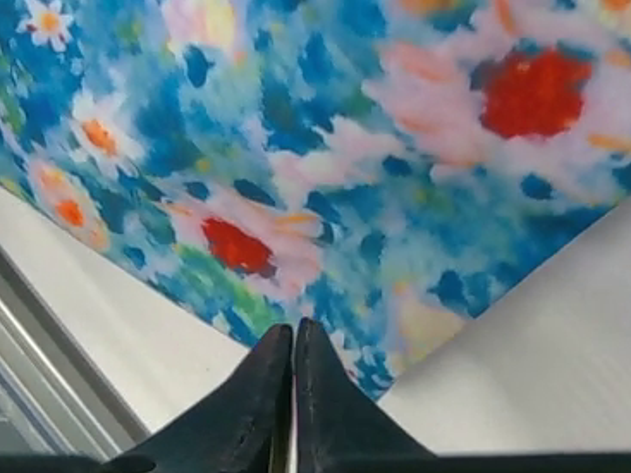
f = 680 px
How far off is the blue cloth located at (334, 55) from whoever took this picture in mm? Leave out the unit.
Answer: 158
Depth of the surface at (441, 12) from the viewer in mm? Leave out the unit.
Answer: 142
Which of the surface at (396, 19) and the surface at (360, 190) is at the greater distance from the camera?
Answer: surface at (360, 190)
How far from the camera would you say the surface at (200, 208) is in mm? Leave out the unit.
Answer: 205
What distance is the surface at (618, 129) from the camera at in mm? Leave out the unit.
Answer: 137
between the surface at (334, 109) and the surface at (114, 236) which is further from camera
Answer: surface at (114, 236)
